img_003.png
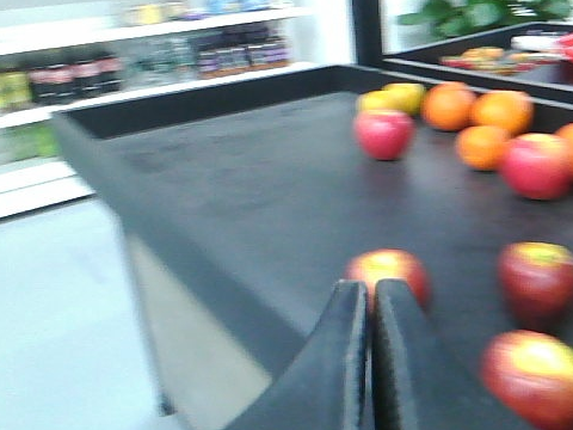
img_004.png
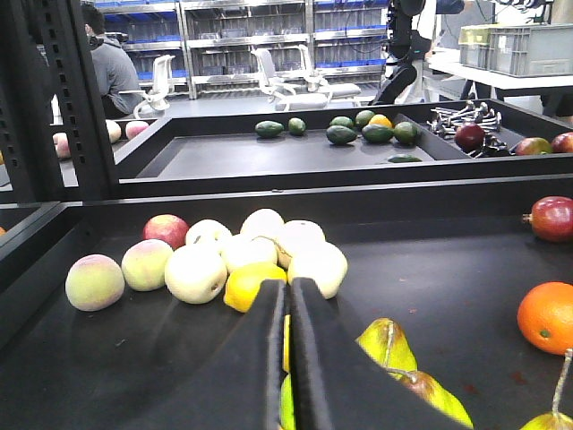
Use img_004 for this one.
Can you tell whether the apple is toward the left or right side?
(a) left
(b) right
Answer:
(a)
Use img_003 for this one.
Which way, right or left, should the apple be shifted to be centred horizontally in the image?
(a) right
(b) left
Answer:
(b)
